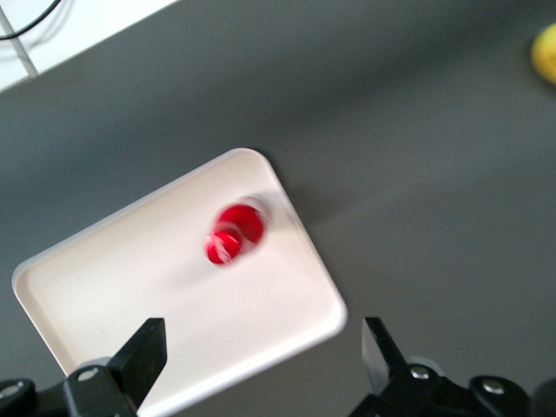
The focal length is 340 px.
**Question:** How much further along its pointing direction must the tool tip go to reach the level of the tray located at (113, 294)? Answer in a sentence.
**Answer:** Along the gripper's pointing direction, the tray located at (113, 294) lies ahead of the fingertips by 27.0cm.

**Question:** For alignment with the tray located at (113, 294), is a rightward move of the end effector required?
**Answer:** no

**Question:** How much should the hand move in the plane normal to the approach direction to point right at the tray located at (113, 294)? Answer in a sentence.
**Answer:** To center the tray located at (113, 294) on the tool axis, the gripper moves 21.2cm left and 9.5cm down.

